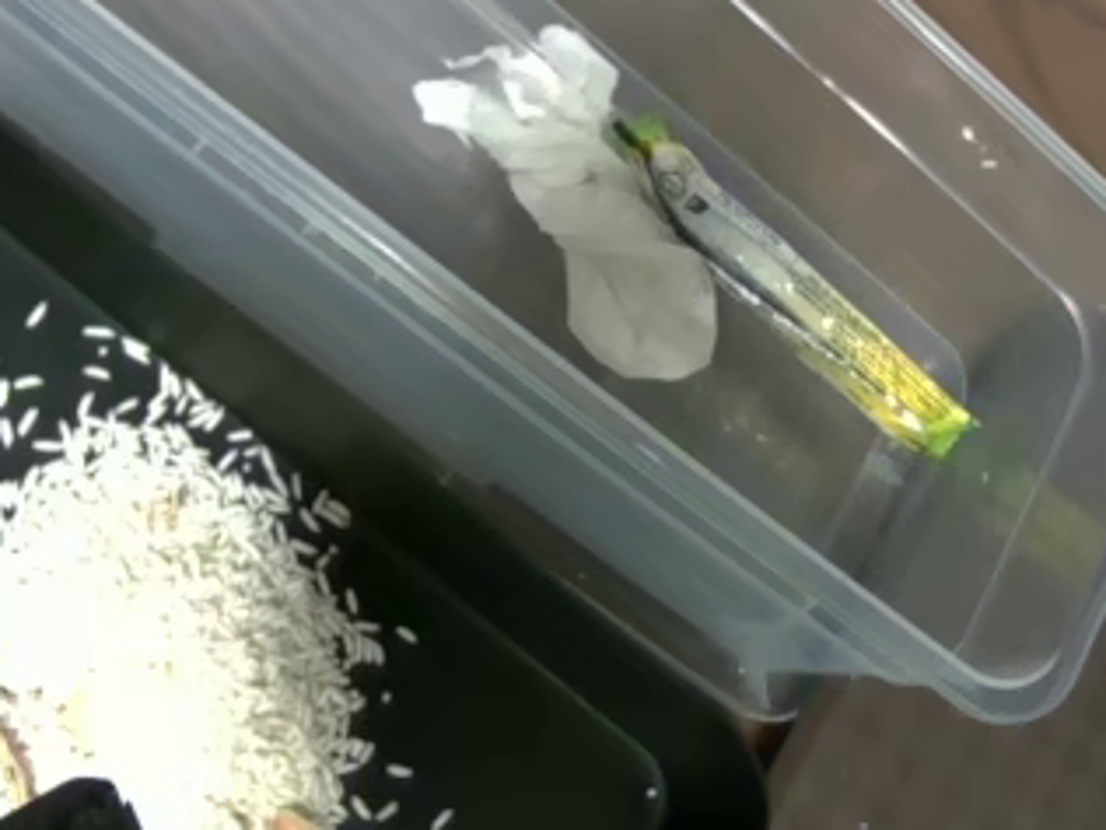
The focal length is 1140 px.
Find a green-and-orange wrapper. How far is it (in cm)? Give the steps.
Location: (820, 344)
Edges: (623, 140), (955, 446)
Apparent span = sqrt((955 - 623)^2 + (446 - 140)^2) = 452 px
Real span ≈ 12.5 cm
Depth = focal length * real span / apparent span = 1140 * 12.5 / 452 = 31.5 cm
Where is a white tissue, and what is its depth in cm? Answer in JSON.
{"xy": [596, 187], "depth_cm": 29.7}
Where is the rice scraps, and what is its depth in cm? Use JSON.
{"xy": [106, 607], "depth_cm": 26.6}
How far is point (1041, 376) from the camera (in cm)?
31.8
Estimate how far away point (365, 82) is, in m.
0.322
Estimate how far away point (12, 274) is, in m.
0.275
